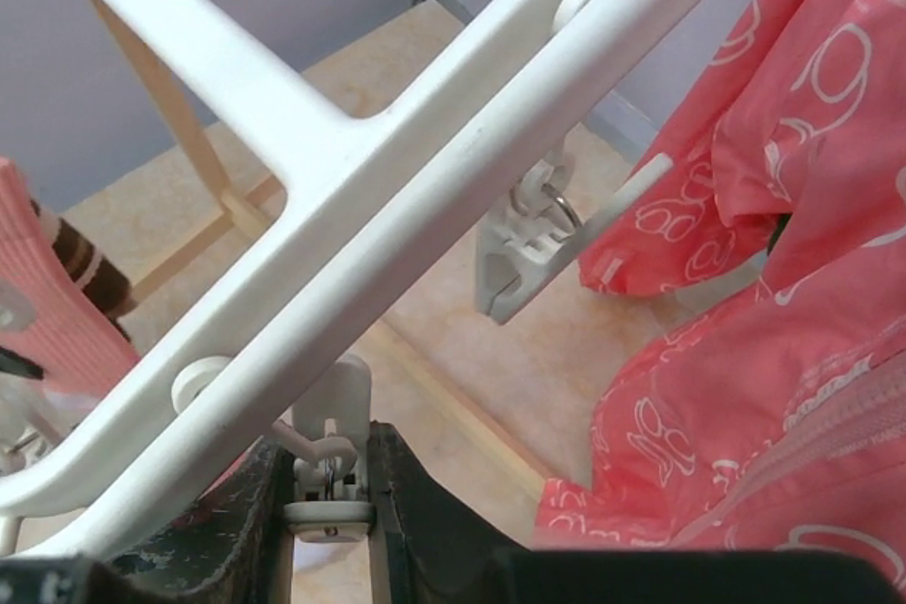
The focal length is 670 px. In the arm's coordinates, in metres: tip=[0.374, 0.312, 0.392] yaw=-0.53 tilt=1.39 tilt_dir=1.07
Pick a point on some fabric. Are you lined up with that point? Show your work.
Fabric: pixel (787, 437)
Spot straight below the gripper: (338, 433)
Error right in the picture ≈ 0.115 m
Error up in the picture ≈ 0.009 m
Picture right, in the arm's axes = (cos(yaw), sin(yaw)) = (cos(-0.53), sin(-0.53)) = (0.863, -0.506)
Picture up, in the arm's axes = (-sin(yaw), cos(yaw)) = (0.506, 0.863)
Move = error right × picture right + error up × picture up = 0.115 × (0.863, -0.506) + 0.009 × (0.506, 0.863) = (0.104, -0.050) m
Goal = tip + move = (0.374, 0.312) + (0.104, -0.050) = (0.478, 0.262) m
Length of the move = √(0.104² + (-0.050)²) = 0.115 m
Lined up (within 0.02 m)? 0.115 ≥ 0.02, so no
